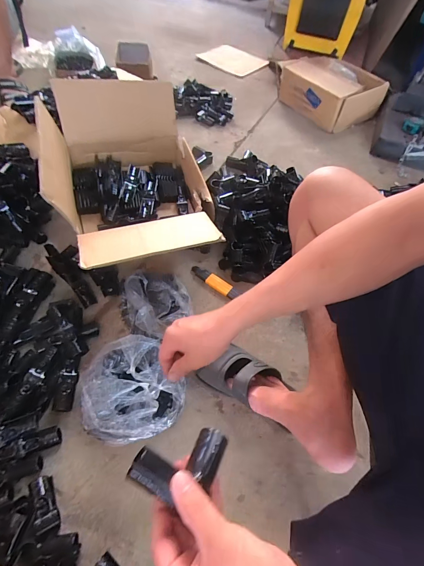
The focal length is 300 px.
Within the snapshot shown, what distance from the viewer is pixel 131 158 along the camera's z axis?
91.5 centimetres

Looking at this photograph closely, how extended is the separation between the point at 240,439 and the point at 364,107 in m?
1.314

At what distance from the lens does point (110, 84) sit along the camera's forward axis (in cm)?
79.5

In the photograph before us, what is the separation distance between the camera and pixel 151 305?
27.49 inches

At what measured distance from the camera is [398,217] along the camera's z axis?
316 mm

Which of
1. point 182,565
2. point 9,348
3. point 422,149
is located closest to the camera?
point 182,565

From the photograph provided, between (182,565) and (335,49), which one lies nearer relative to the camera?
(182,565)

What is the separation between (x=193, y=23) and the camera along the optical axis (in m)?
2.090

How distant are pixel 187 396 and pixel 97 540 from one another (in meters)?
0.264

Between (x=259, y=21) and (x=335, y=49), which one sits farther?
(x=259, y=21)

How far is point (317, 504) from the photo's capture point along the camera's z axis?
53.1cm

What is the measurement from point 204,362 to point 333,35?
1742mm

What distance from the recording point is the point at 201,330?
16.38 inches

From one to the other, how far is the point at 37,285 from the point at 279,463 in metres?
0.653

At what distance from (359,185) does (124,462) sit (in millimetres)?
637

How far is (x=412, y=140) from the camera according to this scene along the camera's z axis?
1.096 m

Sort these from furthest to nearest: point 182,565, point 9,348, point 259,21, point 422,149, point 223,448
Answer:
point 259,21 → point 422,149 → point 9,348 → point 223,448 → point 182,565

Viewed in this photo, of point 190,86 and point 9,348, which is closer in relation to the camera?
point 9,348

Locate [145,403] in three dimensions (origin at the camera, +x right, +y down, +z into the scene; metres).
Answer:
(-0.129, 0.231, 0.576)

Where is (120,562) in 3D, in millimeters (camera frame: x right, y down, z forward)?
(-146, 448, 479)

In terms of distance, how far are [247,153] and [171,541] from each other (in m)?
1.041

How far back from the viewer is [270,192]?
0.765 metres

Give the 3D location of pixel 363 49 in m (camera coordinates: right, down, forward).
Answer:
(0.941, -1.445, 1.851)
